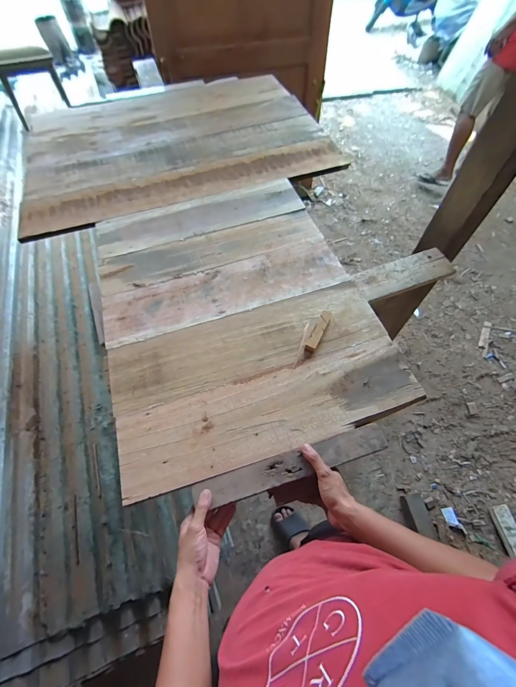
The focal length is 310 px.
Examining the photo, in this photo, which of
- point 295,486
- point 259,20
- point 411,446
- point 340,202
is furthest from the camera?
point 340,202

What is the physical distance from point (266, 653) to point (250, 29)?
8.436 feet

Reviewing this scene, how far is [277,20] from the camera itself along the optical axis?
5.772ft

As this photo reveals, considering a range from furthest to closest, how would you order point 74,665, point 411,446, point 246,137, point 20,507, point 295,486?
1. point 411,446
2. point 246,137
3. point 20,507
4. point 74,665
5. point 295,486

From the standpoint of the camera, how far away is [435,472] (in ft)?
4.636

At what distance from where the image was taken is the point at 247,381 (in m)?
0.713

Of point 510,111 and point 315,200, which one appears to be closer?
point 510,111

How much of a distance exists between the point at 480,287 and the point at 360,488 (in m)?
1.458

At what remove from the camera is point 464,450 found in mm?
1440

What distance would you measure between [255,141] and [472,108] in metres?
1.819

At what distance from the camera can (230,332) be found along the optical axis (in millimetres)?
787

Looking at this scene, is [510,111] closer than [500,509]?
Yes

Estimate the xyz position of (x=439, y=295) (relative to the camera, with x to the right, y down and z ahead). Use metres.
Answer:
(1.091, -0.290, 1.866)

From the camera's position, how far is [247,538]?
1313mm

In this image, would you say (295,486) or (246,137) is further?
(246,137)

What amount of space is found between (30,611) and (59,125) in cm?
178.3

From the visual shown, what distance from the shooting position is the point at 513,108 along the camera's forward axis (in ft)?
2.386

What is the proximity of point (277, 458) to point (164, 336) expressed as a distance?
40.0 centimetres

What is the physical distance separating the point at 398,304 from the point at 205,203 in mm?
888

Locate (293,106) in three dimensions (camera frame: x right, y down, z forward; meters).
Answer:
(0.158, -1.046, 1.363)

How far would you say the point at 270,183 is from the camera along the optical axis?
107.9 centimetres

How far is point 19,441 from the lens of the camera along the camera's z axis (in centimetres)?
119.7

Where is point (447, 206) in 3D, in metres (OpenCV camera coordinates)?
(0.596, -0.432, 0.974)
